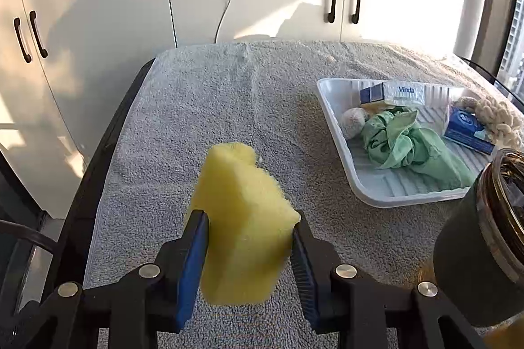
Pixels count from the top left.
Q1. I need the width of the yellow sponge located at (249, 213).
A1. Around 3.6 cm.

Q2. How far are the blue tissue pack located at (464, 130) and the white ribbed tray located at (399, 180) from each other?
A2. Around 12.5 cm.

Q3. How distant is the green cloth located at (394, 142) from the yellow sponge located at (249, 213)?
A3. Around 16.8 cm.

